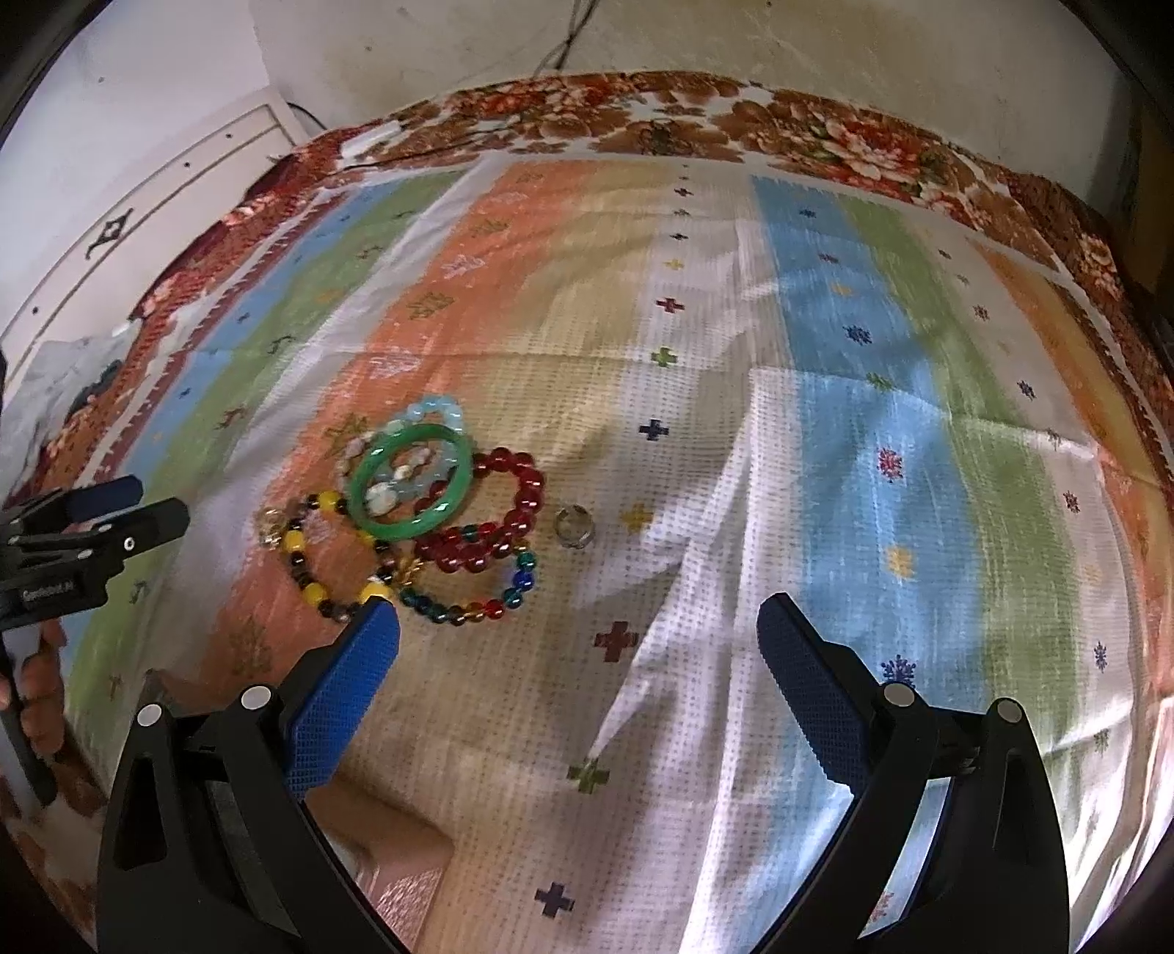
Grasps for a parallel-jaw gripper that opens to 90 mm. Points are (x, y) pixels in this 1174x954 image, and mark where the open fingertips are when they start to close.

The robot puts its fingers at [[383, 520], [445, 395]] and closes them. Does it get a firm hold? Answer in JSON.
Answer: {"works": false, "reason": "slips"}

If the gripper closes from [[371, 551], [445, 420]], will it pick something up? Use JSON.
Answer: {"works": true}

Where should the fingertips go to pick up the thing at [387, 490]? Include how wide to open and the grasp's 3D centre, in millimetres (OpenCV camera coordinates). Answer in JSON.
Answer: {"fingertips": [[346, 531], [475, 433]], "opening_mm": 90, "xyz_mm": [-94, 0, 230]}

